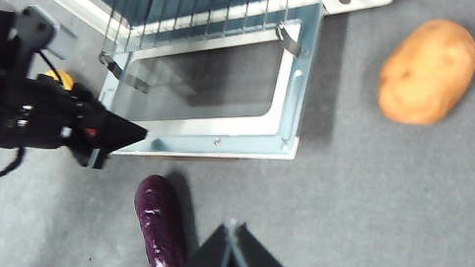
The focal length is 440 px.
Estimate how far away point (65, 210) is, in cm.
59.7
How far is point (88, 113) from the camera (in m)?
0.414
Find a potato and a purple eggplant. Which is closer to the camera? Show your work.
Potato: pixel (428, 71), depth ≈ 34.3 cm
Purple eggplant: pixel (159, 211), depth ≈ 46.4 cm
Compare the depths: 34.3 < 46.4
Closer: potato
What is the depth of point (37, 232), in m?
0.612
